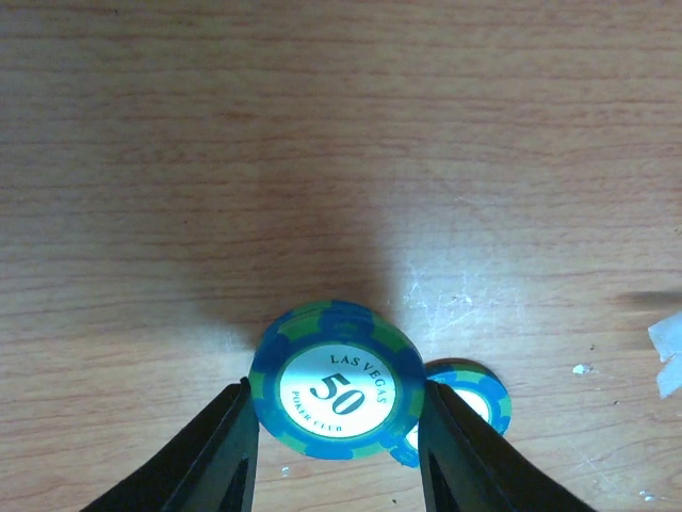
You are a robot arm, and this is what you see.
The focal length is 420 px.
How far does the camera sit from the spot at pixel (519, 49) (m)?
approximately 0.086 m
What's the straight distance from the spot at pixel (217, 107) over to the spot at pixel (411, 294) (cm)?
approximately 6.4 cm
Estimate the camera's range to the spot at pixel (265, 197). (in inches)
approximately 3.7 in
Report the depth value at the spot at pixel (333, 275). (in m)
approximately 0.103 m
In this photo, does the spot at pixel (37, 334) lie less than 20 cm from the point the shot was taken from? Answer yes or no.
yes
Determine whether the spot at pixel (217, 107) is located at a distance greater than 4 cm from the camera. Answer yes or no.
yes
